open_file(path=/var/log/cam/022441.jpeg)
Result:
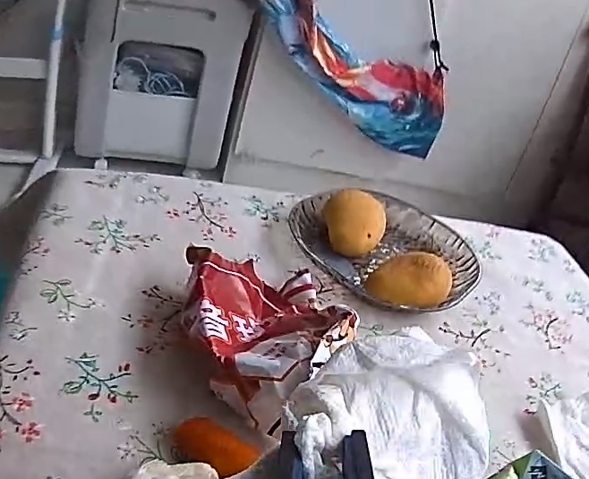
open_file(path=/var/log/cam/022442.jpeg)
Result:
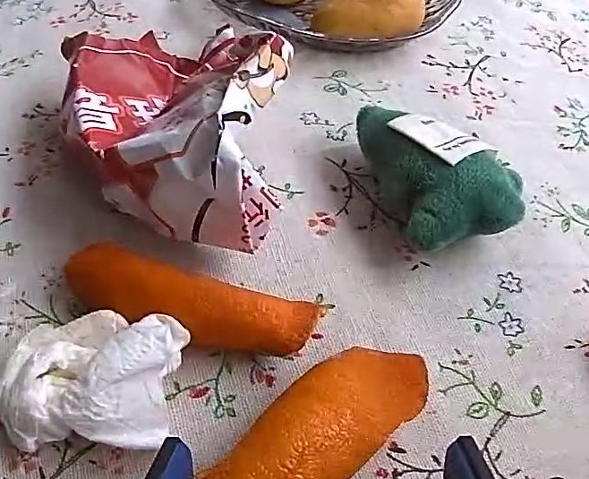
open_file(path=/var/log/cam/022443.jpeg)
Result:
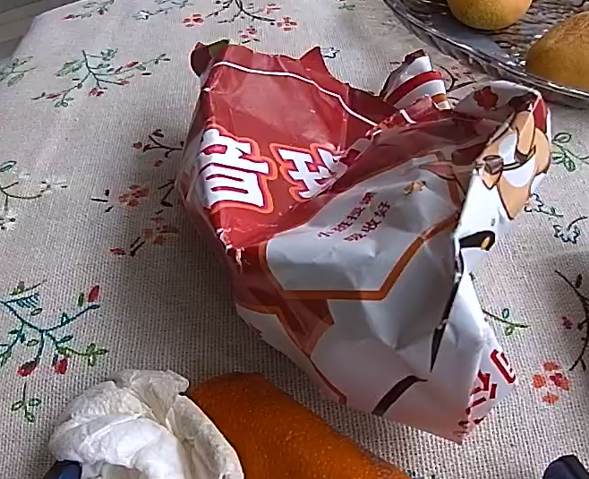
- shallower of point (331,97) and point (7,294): point (7,294)
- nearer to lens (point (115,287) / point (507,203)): point (507,203)
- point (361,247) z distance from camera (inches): 3.7
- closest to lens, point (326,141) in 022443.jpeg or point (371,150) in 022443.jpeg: point (371,150) in 022443.jpeg
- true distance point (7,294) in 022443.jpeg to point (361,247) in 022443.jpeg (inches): 4.2
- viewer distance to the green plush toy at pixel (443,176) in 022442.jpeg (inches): 7.2
